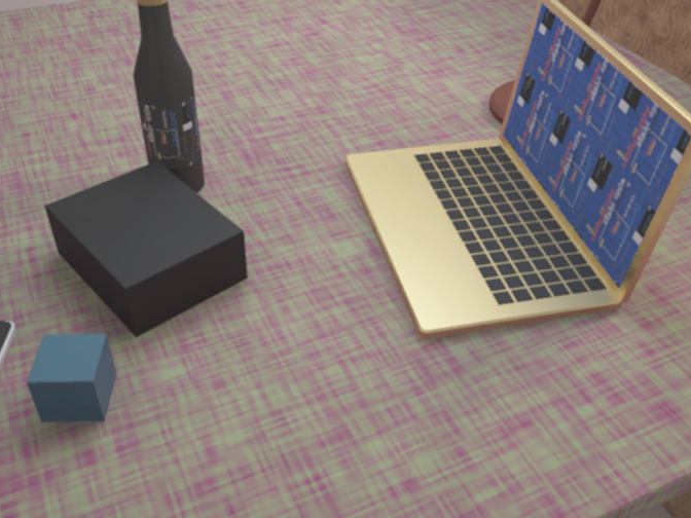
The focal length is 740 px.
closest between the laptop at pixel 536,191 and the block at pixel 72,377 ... the block
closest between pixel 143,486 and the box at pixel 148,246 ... pixel 143,486
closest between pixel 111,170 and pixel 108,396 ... pixel 108,396
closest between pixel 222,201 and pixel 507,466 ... pixel 507,466
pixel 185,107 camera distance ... 30.0 in
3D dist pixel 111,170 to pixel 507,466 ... 22.1 in
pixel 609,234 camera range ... 28.0 in
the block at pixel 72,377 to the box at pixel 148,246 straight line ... 5.9 in
